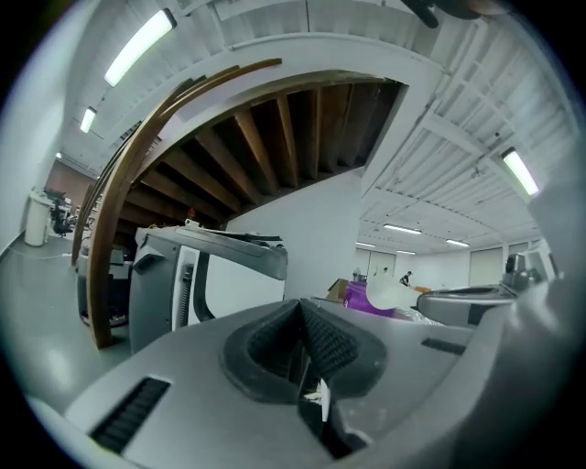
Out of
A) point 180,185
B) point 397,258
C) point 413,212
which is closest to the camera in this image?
point 180,185

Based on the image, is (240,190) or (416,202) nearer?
(240,190)

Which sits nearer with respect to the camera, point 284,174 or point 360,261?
point 284,174

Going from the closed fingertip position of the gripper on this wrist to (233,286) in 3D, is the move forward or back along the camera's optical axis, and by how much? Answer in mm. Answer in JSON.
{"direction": "forward", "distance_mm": 291}

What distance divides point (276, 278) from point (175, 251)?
36.5 centimetres

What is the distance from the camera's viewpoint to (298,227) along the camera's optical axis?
1.74 meters

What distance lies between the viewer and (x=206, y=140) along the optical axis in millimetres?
724

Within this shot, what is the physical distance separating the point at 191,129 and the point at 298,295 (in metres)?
1.85

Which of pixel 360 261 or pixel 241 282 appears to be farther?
pixel 360 261

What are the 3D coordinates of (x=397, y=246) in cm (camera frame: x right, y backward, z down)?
(372.9, -440.5, 49.8)

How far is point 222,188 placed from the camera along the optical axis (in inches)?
51.49

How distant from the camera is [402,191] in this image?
222.8cm

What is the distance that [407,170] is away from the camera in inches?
66.06

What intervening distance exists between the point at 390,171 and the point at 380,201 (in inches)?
35.17

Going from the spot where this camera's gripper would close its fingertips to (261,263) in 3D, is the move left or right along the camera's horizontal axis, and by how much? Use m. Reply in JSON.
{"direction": "left", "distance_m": 0.125}

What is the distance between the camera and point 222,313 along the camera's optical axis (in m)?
0.38

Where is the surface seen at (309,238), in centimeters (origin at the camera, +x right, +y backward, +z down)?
(17.5, -172.6, 6.7)

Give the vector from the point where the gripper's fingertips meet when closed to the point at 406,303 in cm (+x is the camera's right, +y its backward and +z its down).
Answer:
(12.3, -1.8, 3.0)

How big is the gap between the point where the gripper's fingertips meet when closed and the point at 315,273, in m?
1.66

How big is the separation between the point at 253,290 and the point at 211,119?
0.92 metres

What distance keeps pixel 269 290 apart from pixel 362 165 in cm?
203.7

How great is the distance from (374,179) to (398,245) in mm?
3808

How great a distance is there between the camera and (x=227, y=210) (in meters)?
1.76

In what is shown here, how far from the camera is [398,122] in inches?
34.63

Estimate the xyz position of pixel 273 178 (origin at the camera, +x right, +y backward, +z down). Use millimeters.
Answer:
(-254, -1481, -619)

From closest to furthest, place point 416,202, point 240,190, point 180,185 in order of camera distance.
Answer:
point 180,185 < point 240,190 < point 416,202

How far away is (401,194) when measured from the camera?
7.599ft
